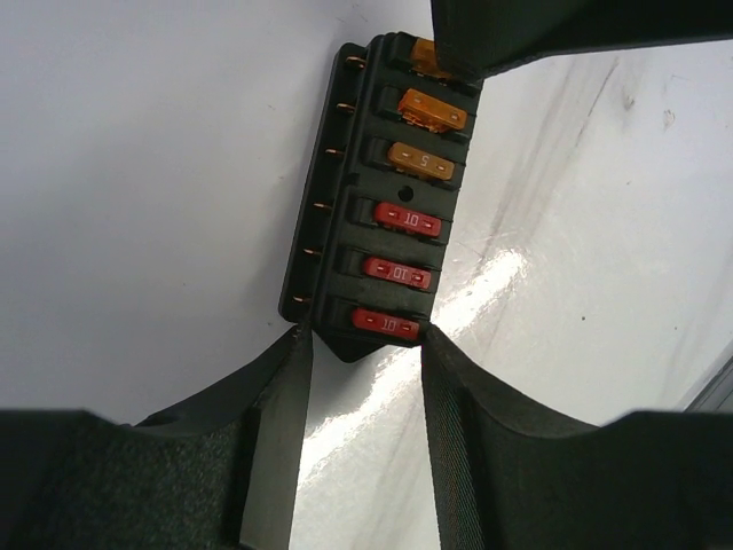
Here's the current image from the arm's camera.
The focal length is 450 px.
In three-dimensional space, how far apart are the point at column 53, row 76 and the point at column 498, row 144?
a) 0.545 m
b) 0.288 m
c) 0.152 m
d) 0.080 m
c
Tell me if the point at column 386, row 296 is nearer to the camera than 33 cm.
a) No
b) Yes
b
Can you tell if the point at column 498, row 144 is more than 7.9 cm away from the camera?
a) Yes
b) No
a
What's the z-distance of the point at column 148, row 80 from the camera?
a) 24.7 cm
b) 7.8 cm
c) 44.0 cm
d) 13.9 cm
d
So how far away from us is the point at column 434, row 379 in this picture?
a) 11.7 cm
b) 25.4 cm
a
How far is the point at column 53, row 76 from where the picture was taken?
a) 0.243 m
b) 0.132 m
b
